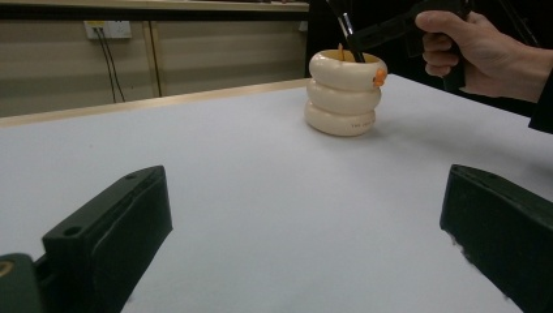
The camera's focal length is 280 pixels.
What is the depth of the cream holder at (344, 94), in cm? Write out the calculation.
Physical size ≈ 9.8 cm
Edges: (306, 88), (380, 98)
Size in pixels = √((380 - 306)² + (98 - 88)²) = 75 px
Depth = focal length × physical size / size in pixels = 280 × 9.8 / 75 = 36.6 cm
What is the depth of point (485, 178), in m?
0.086
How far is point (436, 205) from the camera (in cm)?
27.7
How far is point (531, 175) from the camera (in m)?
0.338
